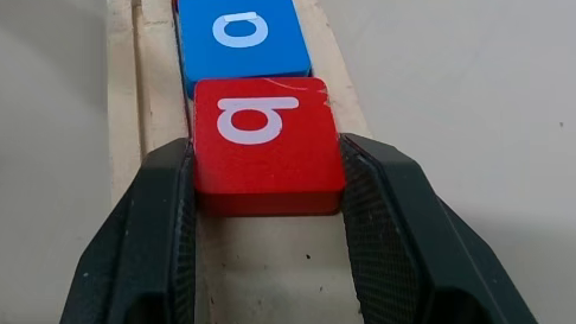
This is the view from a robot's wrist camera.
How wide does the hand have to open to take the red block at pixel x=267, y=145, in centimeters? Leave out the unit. 3
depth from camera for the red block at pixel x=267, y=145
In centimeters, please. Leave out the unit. 9
